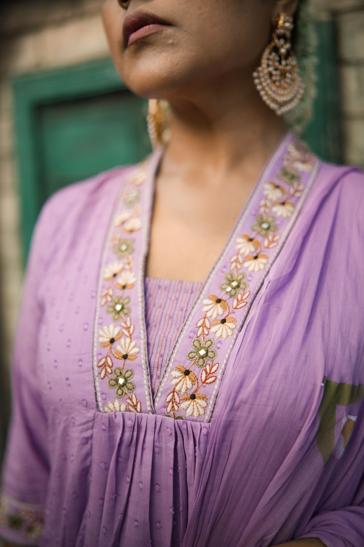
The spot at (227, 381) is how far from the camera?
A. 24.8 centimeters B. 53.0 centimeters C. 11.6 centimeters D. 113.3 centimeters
B
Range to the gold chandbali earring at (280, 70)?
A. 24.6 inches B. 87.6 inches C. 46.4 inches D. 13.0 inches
A
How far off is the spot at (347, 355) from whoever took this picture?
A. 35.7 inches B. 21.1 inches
B
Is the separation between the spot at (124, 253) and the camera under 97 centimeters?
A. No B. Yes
B
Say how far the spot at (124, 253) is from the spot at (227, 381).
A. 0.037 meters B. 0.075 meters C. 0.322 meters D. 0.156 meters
D
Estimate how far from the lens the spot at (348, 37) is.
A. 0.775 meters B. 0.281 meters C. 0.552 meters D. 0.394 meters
A
